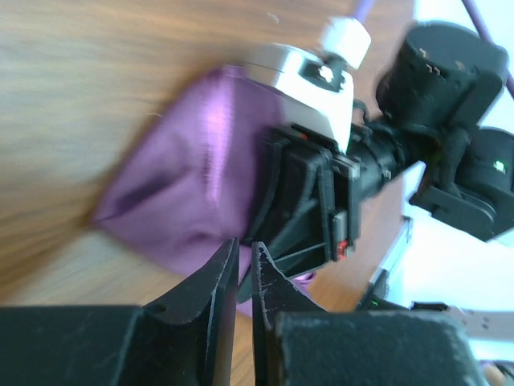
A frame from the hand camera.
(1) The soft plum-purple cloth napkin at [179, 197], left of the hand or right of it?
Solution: Left
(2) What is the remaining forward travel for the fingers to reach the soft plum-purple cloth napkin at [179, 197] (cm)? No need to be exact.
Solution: 5 cm
